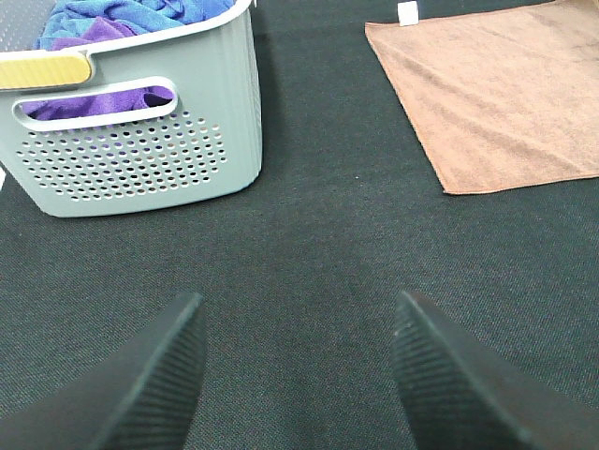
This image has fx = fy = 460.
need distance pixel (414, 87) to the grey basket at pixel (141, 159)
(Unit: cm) 34.6
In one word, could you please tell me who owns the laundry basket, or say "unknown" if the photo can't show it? Unknown
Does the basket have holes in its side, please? Yes, it does.
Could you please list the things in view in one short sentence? A grey basket holding blue and purple cloths and a light brown cloth are on a dark fabric surface, with blurry dark gripper fingers at the bottom.
